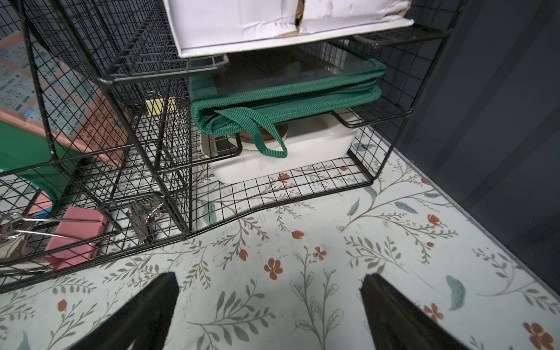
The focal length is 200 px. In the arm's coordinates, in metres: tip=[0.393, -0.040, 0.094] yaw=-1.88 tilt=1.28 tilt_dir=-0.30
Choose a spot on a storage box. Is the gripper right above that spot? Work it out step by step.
Storage box: at (214, 27)
Where the gripper would land: (276, 326)
Error right in the image ≈ -0.034 m
Error up in the image ≈ 0.106 m
Image right, in the arm's axes = (cos(yaw), sin(yaw)) = (cos(-1.88), sin(-1.88)) = (-0.304, -0.953)
Image up, in the arm's axes = (-sin(yaw), cos(yaw)) = (0.953, -0.304)
Move = error right × image right + error up × image up = -0.034 × (-0.304, -0.953) + 0.106 × (0.953, -0.304) = (0.111, 0.000) m
New position = tip + move = (0.393, -0.040) + (0.111, 0.000) = (0.504, -0.040) m
Distance to move = √(0.111² + 0.000²) = 0.111 m
Lined up (within 0.02 m)? 0.111 ≥ 0.02, so no
